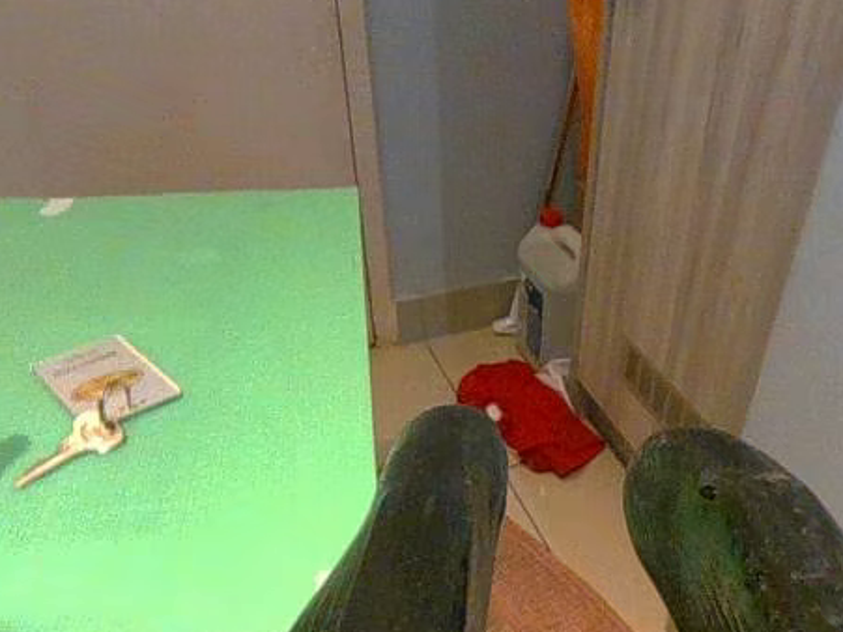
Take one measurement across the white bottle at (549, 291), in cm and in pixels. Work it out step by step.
Real size: about 23.7 cm
Edge pixels: (549, 208), (549, 361)
Size in the image = 361 - 208 = 153 px
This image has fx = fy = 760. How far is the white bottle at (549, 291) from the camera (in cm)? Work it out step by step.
Depth = focal length * real size / size in the image = 760 * 23.7 / 153 = 117.7 cm
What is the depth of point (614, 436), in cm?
108.5
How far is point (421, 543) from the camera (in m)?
0.07
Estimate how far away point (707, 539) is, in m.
0.08
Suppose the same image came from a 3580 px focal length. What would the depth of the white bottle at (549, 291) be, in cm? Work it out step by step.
Depth = focal length * real size / size in the image = 3580 * 23.7 / 153 = 554.5 cm
